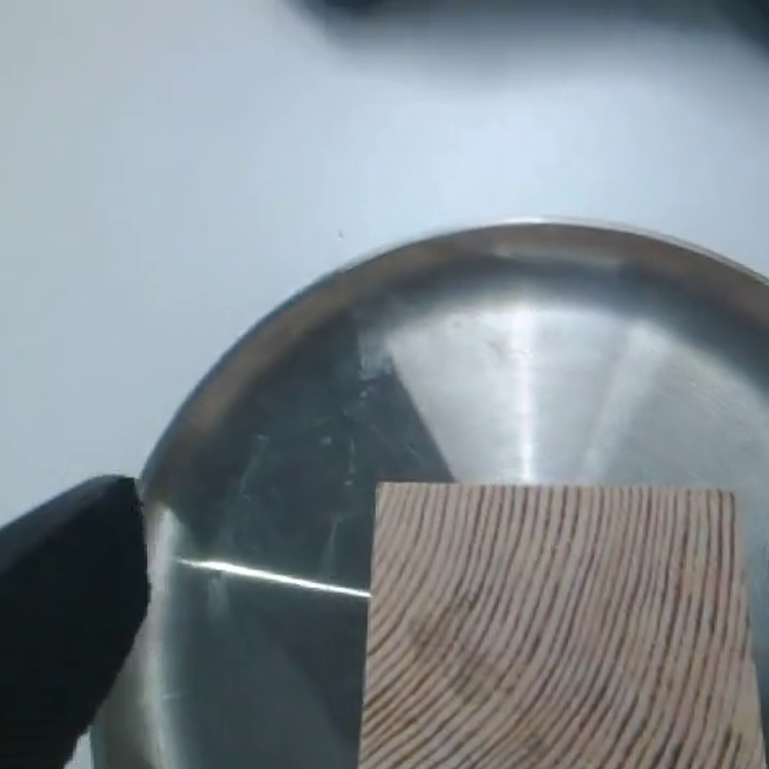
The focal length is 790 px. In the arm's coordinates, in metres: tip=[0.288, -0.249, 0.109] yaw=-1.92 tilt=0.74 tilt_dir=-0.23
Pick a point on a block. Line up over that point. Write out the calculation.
Block: pixel (560, 633)
Going straight down, the gripper lands at: (486, 593)
Error right in the picture ≈ 0.015 m
Error up in the picture ≈ -0.007 m
Picture right, in the arm's axes = (cos(yaw), sin(yaw)) = (cos(-1.92), sin(-1.92)) = (-0.342, -0.940)
Picture up, in the arm's axes = (-sin(yaw), cos(yaw)) = (0.940, -0.342)
Move = error right · picture right + error up · picture up = 0.015 · (-0.342, -0.940) + (-0.007) · (0.940, -0.342) = (-0.012, -0.012) m
Target = tip + move = (0.288, -0.249) + (-0.012, -0.012) = (0.276, -0.261) m
Length of the move = √((-0.012)² + (-0.012)²) = 0.017 m
Lined up already (within 0.02 m)? 0.017 < 0.02, so yes
